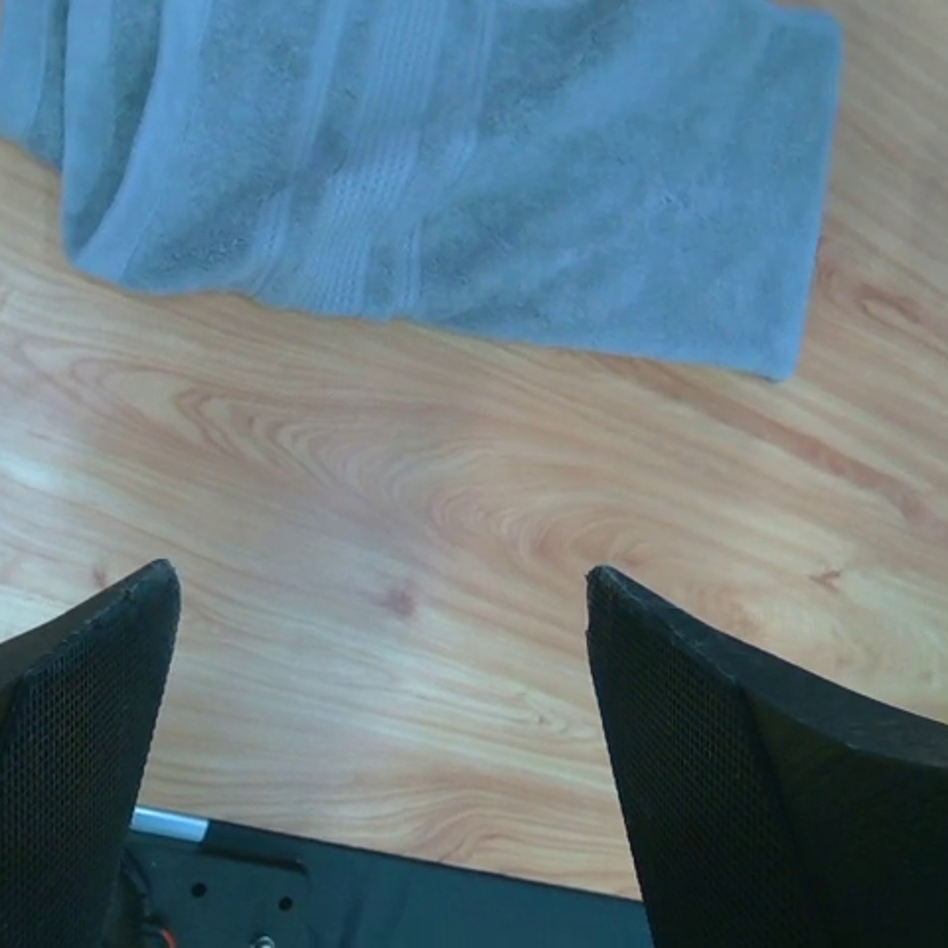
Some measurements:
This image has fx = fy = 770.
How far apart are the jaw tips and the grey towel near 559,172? Something like 27.5 centimeters.
